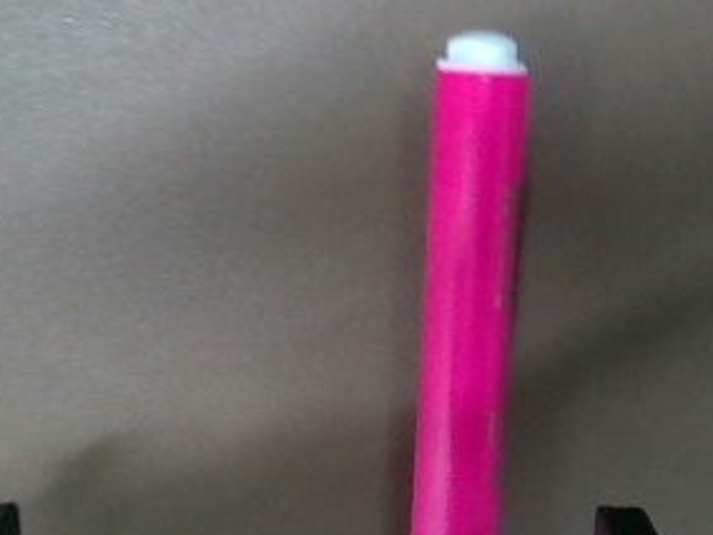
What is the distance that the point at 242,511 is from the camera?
17.6 centimetres

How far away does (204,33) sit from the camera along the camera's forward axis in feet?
0.510

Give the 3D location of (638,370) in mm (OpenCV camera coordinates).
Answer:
(49, 18, 171)

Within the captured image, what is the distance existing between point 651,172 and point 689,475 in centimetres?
5.5

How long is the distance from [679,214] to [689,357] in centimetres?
2.5

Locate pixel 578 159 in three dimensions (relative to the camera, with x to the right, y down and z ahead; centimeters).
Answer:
(3.7, -1.8, 16.2)

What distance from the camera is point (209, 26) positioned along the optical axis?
0.509ft

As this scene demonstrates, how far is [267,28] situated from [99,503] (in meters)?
0.087

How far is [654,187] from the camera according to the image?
16.4cm

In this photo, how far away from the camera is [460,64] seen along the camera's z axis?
151 millimetres

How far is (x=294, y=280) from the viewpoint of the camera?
16.6 cm

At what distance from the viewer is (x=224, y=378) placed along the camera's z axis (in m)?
0.169

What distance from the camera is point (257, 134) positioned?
160 mm

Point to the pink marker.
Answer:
(465, 330)

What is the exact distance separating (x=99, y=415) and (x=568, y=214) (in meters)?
0.087
